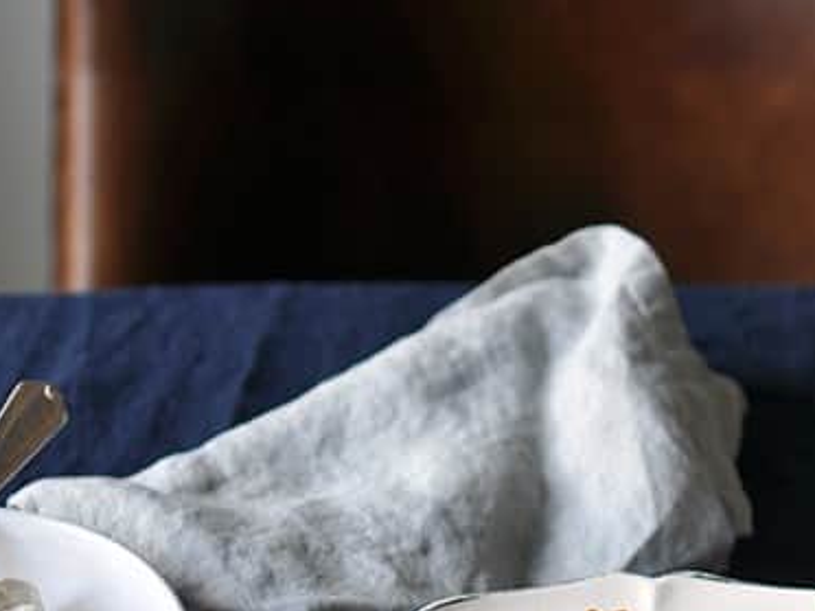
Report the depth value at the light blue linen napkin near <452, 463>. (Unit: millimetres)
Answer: Close to 1363 mm.
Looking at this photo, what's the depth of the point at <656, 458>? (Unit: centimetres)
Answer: 135.3 cm, roughly.
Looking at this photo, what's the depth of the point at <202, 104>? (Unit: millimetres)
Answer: Depth: 1783 mm.
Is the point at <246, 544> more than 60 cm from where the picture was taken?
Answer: yep
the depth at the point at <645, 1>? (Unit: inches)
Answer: Its depth is about 72.2 in.
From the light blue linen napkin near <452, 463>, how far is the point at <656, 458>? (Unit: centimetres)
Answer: 7.6 cm
